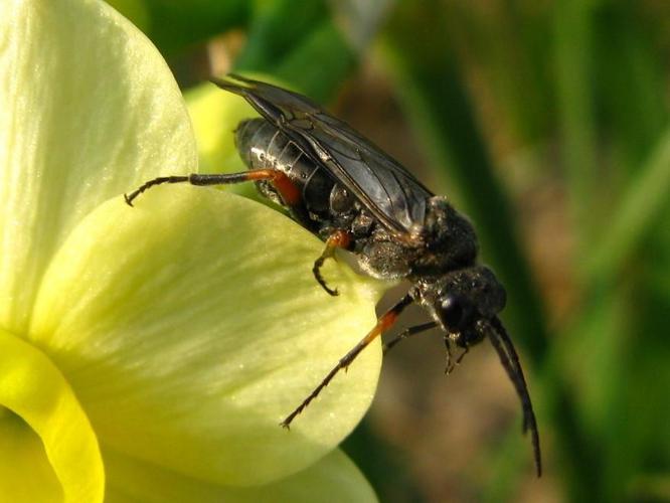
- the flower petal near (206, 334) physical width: 11 millimetres.
